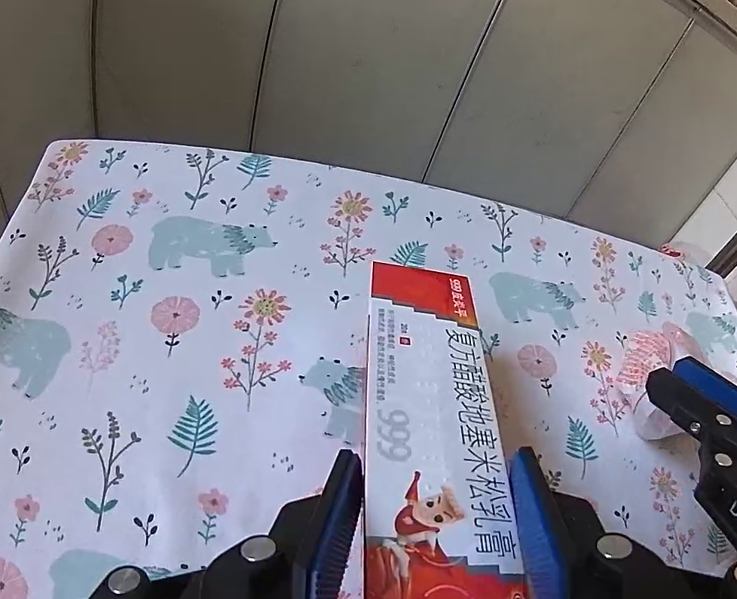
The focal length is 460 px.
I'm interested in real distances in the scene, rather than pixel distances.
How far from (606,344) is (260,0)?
0.827m

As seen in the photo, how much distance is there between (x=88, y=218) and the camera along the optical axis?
0.217 m

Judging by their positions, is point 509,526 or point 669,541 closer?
point 509,526

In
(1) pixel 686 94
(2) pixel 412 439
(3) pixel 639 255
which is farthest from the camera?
(1) pixel 686 94

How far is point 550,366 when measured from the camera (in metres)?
0.227

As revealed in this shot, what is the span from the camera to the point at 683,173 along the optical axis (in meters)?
0.985

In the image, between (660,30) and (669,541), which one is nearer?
(669,541)

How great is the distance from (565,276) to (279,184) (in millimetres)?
183

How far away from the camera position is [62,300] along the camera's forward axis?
18.5 cm

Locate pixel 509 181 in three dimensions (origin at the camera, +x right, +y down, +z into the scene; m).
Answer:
(0.329, -0.290, 1.058)

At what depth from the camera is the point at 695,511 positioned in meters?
0.186

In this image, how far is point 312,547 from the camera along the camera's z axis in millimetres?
78

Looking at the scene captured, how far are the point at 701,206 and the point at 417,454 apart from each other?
4.406 feet

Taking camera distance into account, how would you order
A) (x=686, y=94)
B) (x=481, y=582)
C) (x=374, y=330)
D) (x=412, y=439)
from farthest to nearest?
(x=686, y=94), (x=374, y=330), (x=412, y=439), (x=481, y=582)

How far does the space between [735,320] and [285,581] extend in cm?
38.4

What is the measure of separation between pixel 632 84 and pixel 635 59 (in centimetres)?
6.3

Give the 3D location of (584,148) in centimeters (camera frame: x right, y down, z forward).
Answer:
(48.9, -36.8, 96.5)

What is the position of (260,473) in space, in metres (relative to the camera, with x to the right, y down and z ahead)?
(-0.042, 0.063, 0.161)

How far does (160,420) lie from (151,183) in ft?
0.457

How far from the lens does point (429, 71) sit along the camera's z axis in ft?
2.775

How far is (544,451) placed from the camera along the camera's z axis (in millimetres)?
194

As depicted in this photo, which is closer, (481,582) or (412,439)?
(481,582)

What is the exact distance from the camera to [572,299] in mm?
266
